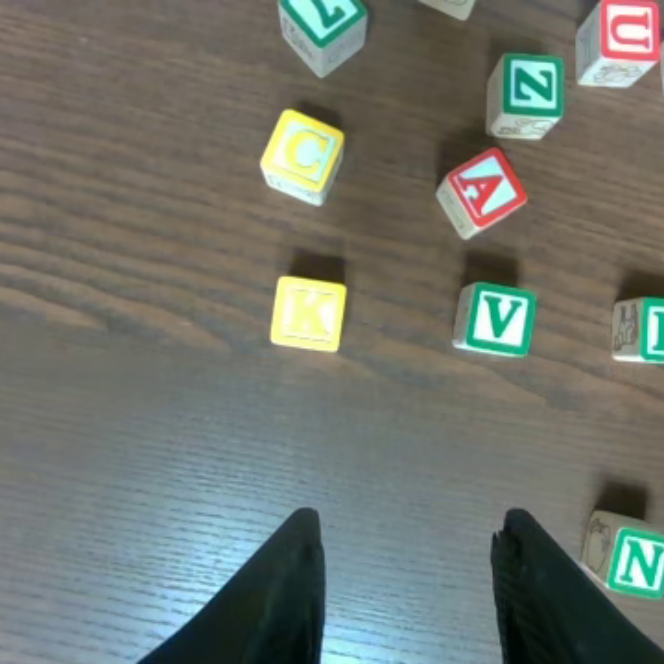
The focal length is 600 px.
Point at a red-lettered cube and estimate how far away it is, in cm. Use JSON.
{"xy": [480, 192], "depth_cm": 27.5}
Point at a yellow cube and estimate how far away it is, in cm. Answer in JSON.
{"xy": [303, 154], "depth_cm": 26.6}
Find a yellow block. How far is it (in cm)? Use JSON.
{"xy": [312, 301], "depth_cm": 26.4}
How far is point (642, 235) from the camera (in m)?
0.317
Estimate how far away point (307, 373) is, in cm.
29.3
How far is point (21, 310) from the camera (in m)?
0.277
